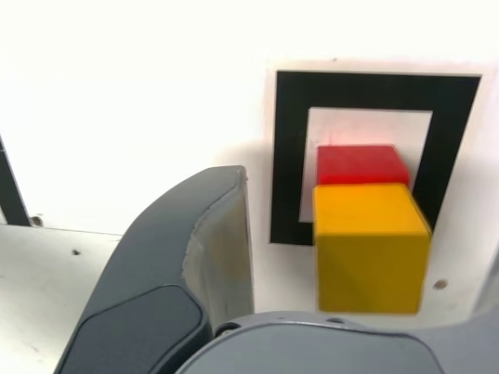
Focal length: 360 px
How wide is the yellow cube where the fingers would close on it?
0.041 m
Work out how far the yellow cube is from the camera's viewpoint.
0.135 m
